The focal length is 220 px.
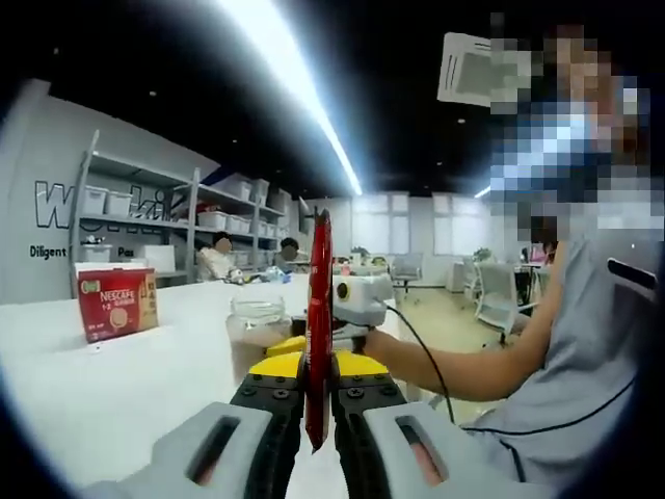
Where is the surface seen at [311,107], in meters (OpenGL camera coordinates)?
(-0.154, 1.584, -2.036)

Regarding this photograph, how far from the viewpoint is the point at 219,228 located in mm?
2886

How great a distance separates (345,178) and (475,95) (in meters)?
3.574

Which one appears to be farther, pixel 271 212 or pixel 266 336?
pixel 271 212

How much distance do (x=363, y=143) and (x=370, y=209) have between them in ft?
8.103

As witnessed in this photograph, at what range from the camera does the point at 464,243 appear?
4.519m

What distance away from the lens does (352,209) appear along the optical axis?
18.266 feet

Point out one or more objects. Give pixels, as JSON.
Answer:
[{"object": "white counter", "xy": [114, 385]}]

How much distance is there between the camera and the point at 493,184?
367.8cm

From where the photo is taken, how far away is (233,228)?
10.411 feet

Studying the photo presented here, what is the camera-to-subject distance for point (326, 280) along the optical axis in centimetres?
10.8

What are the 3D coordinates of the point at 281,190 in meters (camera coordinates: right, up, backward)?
(-1.038, 1.427, -4.943)

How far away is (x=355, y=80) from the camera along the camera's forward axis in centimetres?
167.0

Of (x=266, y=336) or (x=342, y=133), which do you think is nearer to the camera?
(x=266, y=336)

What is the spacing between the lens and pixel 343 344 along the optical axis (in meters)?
0.241

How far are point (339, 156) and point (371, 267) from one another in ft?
6.313

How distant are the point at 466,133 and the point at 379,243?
133.44 inches

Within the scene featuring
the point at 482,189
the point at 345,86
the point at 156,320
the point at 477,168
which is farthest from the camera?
the point at 482,189
